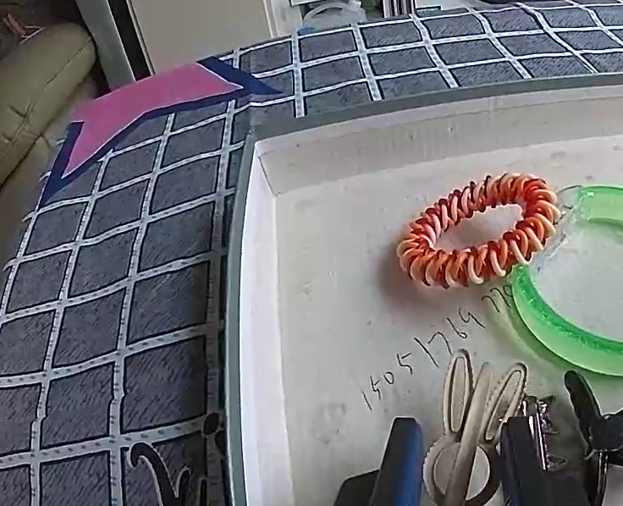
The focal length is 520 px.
(1) Which object lies further away from the lens, the spot at pixel (124, 387) or the spot at pixel (376, 427)?
(A) the spot at pixel (124, 387)
(B) the spot at pixel (376, 427)
Solution: A
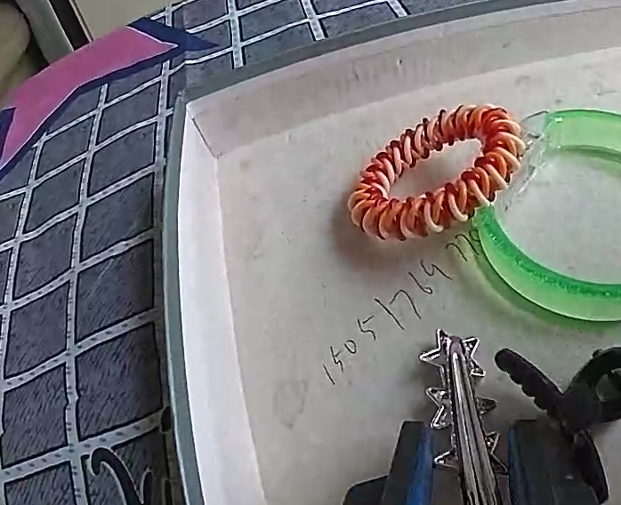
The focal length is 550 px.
(2) Which object lies further away from the lens, the spot at pixel (238, 376) or the spot at pixel (315, 462)?
(A) the spot at pixel (238, 376)
(B) the spot at pixel (315, 462)
Solution: A
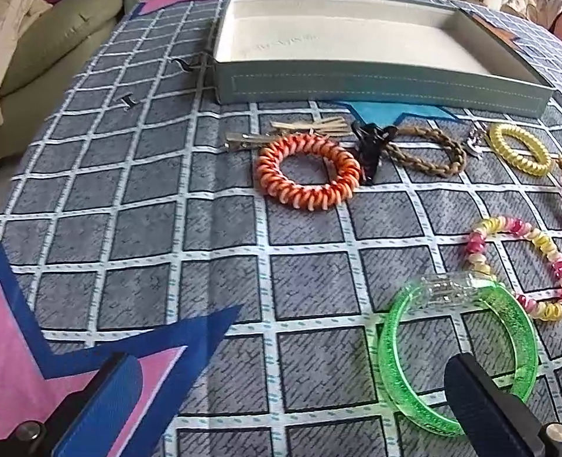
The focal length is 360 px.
(3) Which object lies further away from the lens, the spot at pixel (544, 428) or the spot at pixel (223, 290)?
(A) the spot at pixel (223, 290)
(B) the spot at pixel (544, 428)
Solution: A
